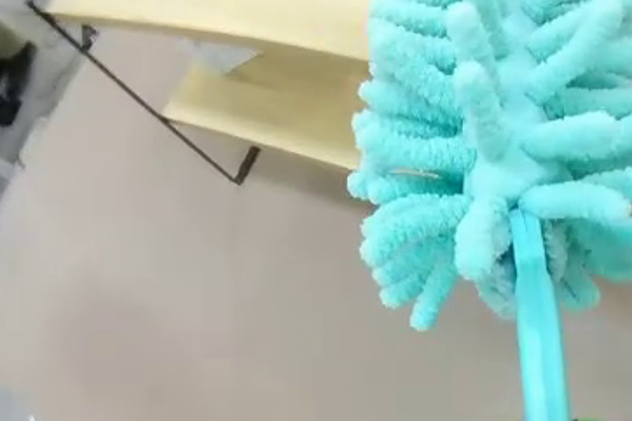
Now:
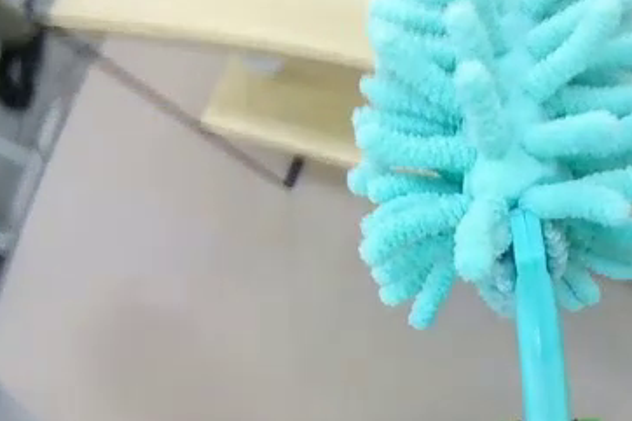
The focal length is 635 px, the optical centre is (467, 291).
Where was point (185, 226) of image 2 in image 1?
[147, 217]
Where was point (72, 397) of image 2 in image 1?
[34, 373]
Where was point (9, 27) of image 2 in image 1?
out of view
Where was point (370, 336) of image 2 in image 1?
[304, 316]
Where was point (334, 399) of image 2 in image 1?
[268, 373]
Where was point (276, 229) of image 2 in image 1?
[227, 221]
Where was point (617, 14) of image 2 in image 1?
moved
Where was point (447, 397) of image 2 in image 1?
[370, 372]
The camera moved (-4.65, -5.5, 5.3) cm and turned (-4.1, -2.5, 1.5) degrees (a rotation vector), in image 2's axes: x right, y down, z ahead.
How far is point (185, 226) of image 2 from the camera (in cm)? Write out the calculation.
In image 1: (147, 217)
Lens distortion: too large to triangulate
Estimated depth: about 62.9 cm
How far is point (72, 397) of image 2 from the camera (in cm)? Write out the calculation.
In image 1: (34, 373)
Lens distortion: too large to triangulate
Estimated depth: about 63.6 cm
